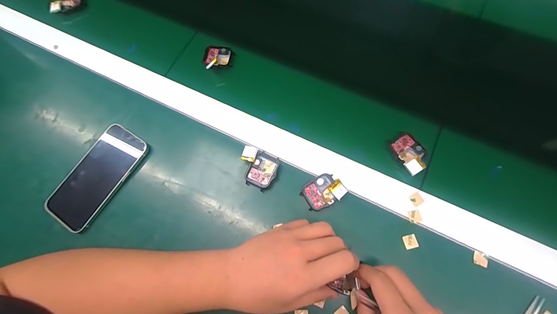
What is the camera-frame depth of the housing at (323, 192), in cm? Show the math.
Edge pixels: (306, 202), (340, 180)
Physical size across the view ~ 5.1 cm
Size in pixels = sqrt((340 - 306)**2 + (202 - 180)**2) = 40 px
Focal length ~ 270 px
Distance = focal length * physical size / size in pixels = 270 * 5.1 / 40 = 34.4 cm
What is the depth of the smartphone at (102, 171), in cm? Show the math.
Edge pixels: (133, 133), (59, 222)
Physical size across the view ~ 15.9 cm
Size in pixels = sqrt((133 - 59)**2 + (222 - 133)**2) = 116 px
Distance = focal length * physical size / size in pixels = 270 * 15.9 / 116 = 37.0 cm
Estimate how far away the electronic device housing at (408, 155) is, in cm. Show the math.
Edge pixels: (399, 137), (422, 170)
Physical size across the view ~ 5.4 cm
Size in pixels = sqrt((422 - 399)**2 + (170 - 137)**2) = 40 px
Distance = focal length * physical size / size in pixels = 270 * 5.4 / 40 = 36.5 cm
